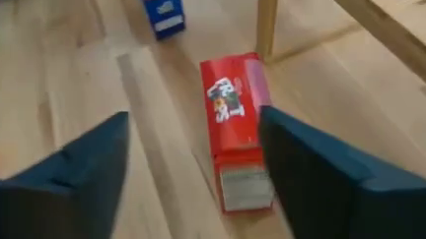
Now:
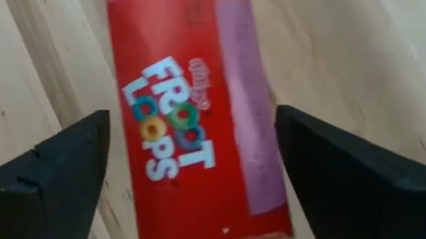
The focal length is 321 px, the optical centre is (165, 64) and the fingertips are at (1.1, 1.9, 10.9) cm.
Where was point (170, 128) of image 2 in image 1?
[225, 101]
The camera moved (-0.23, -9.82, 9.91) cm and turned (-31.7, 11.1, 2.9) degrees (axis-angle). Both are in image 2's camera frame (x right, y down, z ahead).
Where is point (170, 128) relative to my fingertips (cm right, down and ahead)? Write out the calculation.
In image 1: (225, 101)
Lens distortion: small
Without the rotation = (225, 101) rotated by (31.7, -11.1, -2.9) degrees = (160, -88)
Shift in y = -88 - 128 = -216 px
Pixels from centre = -88 - 64 = -152 px
Depth = (focal length * move down - pixels from centre * move ahead) / shift = (321 * (-9.82) - (-152) * 9.91) / (-216) = (-3152.22 - (-1506.32)) / (-216) = -1645.9 / (-216) = 7.6 cm
Right of the camera = (x - centre x) * depth / focal length = (170 - 165) * 7.6 / 321 = 0.1 cm
Down from the camera = (y - centre y) * depth / focal length = (128 - 64) * 7.6 / 321 = 1.5 cm
From the fingertips = (right, down, depth) - fingertips = (0.1, 1.5, 7.6) - (1.1, 1.9, 10.9) = (-1.0, -0.4, -3.3) cm
Would the fingertips close on that exact spot? maybe
